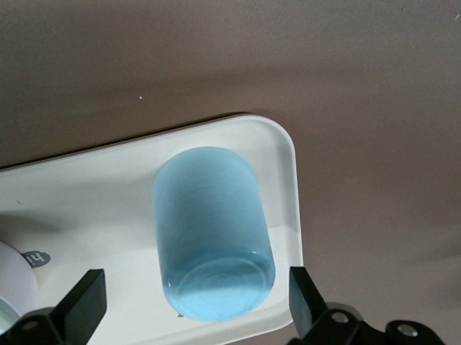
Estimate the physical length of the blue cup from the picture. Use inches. 4in.
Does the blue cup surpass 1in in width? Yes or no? Yes.
